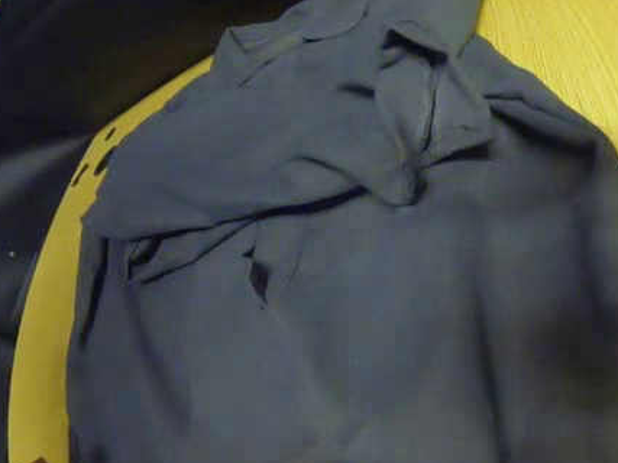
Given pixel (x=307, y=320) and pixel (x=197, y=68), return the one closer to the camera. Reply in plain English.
Comparing pixel (x=307, y=320) with pixel (x=197, y=68), the nearer to the camera is pixel (x=307, y=320).
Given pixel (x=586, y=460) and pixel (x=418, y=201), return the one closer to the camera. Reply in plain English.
Comparing pixel (x=586, y=460) with pixel (x=418, y=201), the nearer to the camera is pixel (x=586, y=460).
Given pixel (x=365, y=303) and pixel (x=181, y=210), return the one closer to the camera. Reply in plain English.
Comparing pixel (x=365, y=303) with pixel (x=181, y=210), the nearer to the camera is pixel (x=365, y=303).
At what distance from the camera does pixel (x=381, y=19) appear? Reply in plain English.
From the look of it, pixel (x=381, y=19) is 15.6 inches from the camera.
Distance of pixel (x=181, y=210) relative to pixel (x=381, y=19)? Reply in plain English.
The straight-line distance between pixel (x=381, y=19) and pixel (x=181, y=210) is 10.2 inches.
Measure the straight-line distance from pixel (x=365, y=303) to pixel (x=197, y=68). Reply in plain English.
The real-world distance between pixel (x=365, y=303) and pixel (x=197, y=68) is approximately 21.3 inches.
